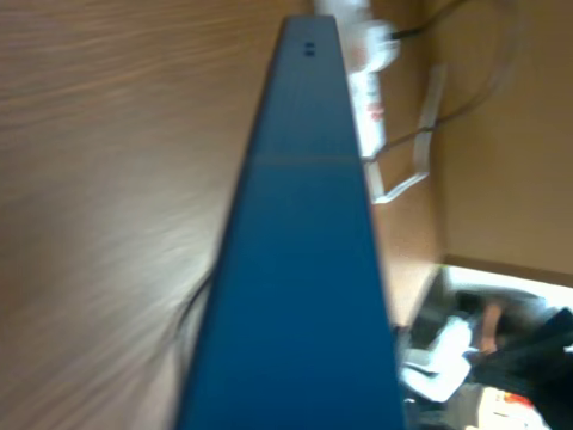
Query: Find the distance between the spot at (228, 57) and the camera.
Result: roughly 316mm
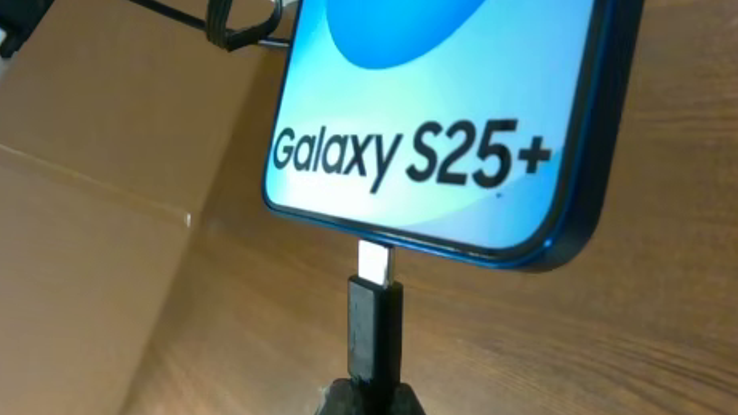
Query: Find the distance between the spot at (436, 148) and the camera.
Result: roughly 72mm
